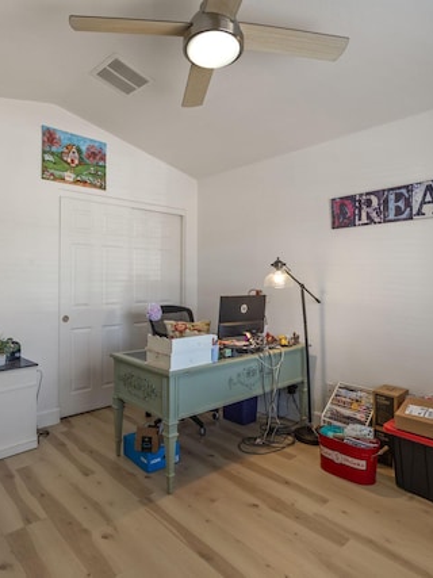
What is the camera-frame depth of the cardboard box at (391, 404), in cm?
255.7
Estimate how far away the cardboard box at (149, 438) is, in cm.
251.4
